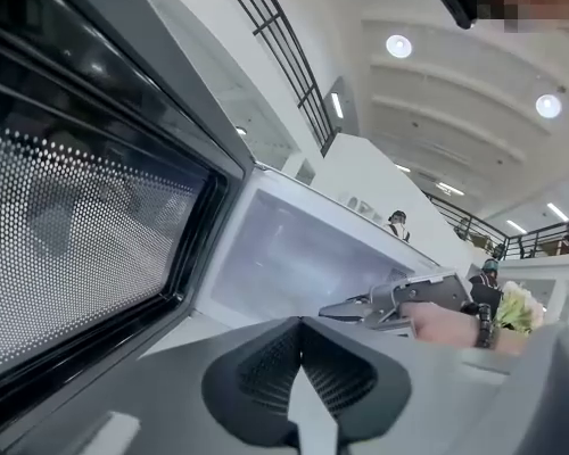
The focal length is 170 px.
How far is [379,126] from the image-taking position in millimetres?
4350

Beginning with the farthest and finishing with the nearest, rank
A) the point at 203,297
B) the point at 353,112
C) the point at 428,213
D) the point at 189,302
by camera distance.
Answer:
the point at 353,112
the point at 428,213
the point at 203,297
the point at 189,302

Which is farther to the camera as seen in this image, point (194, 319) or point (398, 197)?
point (398, 197)

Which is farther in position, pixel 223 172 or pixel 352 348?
pixel 223 172

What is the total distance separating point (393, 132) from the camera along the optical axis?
13.768 ft

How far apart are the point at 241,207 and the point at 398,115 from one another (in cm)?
561.7

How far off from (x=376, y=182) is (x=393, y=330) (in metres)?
3.600

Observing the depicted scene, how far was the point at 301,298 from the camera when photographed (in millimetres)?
244

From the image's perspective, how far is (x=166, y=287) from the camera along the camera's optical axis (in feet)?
0.566

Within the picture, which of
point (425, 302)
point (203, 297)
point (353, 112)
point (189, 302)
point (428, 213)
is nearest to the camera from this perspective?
point (425, 302)

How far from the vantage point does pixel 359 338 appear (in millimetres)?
69

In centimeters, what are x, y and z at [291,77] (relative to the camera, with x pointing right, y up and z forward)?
(6.7, 255.7, 242.4)

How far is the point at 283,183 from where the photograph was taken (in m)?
0.225

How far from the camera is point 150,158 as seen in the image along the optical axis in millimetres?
90

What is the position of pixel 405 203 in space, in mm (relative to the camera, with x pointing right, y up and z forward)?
(2272, 493, 2770)

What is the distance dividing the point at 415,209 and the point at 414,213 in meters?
0.076

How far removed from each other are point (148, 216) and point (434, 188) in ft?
20.977

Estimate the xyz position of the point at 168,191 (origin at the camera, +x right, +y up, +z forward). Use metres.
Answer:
(-0.090, 0.028, 0.122)

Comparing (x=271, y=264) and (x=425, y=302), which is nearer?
(x=425, y=302)

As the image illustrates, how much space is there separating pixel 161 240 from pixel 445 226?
3912mm

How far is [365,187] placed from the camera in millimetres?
3138

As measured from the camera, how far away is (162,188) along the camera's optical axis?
0.372ft

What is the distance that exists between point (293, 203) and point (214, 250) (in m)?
0.123
